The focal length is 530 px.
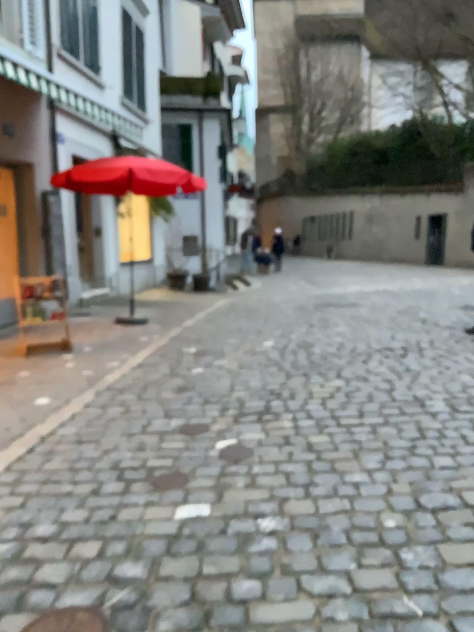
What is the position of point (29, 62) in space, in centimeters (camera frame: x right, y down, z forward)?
(-180, -215, 465)

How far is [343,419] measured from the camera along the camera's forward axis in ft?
11.3

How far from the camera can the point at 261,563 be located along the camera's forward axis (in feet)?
6.59

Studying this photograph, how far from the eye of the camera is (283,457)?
295 cm

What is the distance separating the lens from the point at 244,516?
2.35 meters

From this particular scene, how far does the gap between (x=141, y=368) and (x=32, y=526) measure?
2.52 meters

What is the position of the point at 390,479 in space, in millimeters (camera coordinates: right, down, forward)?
(753, 830, 2611)

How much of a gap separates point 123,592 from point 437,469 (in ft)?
5.34

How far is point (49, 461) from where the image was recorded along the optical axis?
2996mm

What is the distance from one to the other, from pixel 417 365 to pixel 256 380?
1391 millimetres

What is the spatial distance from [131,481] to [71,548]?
58 centimetres

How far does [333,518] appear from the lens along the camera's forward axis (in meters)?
2.28

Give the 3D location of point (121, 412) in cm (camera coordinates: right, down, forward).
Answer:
(-81, 72, 375)

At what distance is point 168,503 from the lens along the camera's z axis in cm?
249

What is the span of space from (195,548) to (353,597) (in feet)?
2.13

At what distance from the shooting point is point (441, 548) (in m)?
2.03

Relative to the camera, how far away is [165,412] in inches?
147
